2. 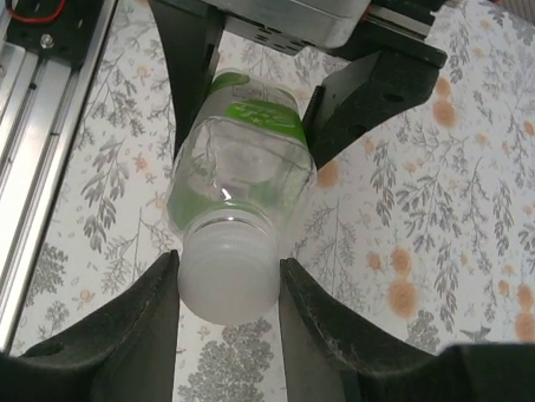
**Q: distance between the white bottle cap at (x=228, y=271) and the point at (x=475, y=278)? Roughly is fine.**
21 inches.

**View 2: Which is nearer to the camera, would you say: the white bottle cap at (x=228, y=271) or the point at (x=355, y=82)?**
The white bottle cap at (x=228, y=271).

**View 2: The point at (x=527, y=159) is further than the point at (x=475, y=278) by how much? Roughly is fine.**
4 inches.

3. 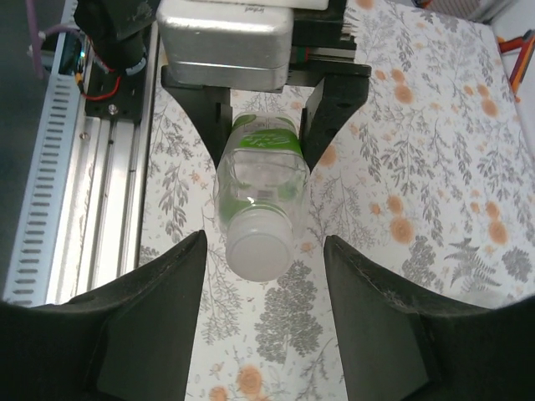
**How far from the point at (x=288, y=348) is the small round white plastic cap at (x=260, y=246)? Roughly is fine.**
12 inches.

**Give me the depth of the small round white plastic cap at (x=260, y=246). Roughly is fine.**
6 inches.

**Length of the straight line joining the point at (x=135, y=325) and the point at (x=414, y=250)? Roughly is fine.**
20 inches.

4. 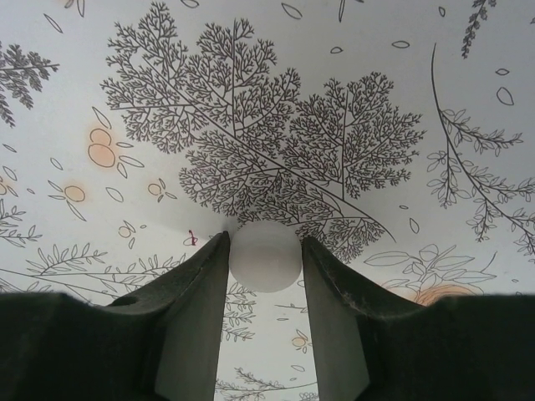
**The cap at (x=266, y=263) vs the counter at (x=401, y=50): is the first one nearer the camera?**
No.

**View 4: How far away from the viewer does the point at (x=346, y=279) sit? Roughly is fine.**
4 inches.

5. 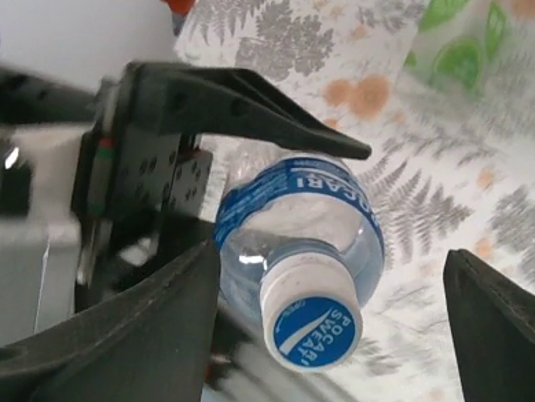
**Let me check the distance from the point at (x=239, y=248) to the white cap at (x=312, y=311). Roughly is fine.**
2 inches.

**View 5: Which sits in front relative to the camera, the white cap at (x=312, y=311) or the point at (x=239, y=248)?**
The white cap at (x=312, y=311).

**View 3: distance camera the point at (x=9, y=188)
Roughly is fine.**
15 inches.

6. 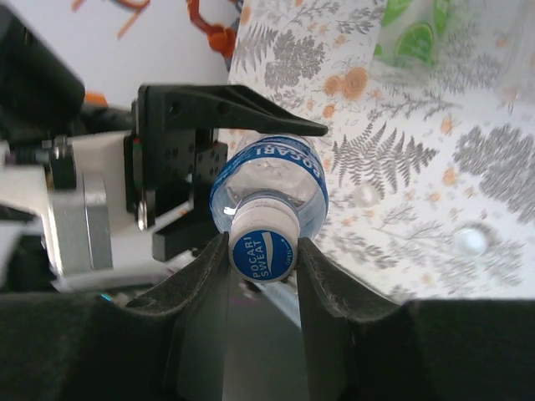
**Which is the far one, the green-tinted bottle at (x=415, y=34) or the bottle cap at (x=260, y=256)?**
The green-tinted bottle.

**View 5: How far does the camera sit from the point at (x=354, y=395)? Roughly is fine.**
18 inches.

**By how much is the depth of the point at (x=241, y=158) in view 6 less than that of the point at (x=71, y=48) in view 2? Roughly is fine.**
10 inches.

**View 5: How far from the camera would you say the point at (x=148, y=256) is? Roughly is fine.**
10 inches.

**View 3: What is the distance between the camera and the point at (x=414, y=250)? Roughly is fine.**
20 inches.

